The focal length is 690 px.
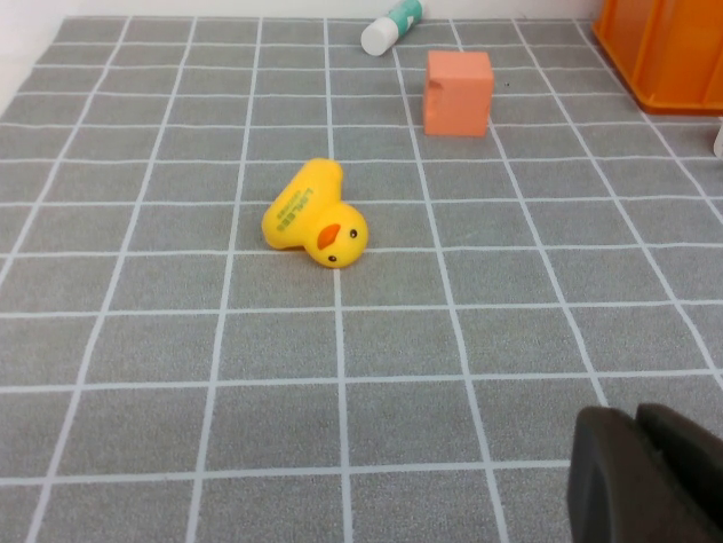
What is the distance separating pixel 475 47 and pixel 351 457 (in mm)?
363

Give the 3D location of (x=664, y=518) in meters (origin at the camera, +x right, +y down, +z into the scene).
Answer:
(0.034, 0.028, 0.078)

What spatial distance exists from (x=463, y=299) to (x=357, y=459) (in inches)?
3.74

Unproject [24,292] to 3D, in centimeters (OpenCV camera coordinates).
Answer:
(-14.6, 0.9, 30.2)

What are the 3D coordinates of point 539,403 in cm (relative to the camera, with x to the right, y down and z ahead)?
(6.7, 5.0, 26.1)

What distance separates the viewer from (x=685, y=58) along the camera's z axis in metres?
0.421

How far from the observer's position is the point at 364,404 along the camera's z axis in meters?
0.259

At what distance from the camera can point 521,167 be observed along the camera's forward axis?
0.388m

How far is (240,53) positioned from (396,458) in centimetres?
34.7

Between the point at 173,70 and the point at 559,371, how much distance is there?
0.332 m

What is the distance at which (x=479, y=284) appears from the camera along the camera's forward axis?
31.2 cm

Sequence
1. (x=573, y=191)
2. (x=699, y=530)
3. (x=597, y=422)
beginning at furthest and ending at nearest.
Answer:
(x=573, y=191) > (x=597, y=422) > (x=699, y=530)

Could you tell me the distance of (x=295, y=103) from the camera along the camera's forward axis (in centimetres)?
44.1

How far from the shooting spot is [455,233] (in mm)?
341

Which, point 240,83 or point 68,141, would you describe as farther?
point 240,83

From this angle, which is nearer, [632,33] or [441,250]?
[441,250]

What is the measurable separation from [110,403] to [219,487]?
0.057 meters

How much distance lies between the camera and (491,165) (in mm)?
389

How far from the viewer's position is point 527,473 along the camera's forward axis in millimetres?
238

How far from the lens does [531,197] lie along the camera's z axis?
14.40 inches

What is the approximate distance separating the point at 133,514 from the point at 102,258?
13.6 cm

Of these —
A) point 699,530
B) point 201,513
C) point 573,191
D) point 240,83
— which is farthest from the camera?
point 240,83

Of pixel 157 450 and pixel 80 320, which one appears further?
pixel 80 320
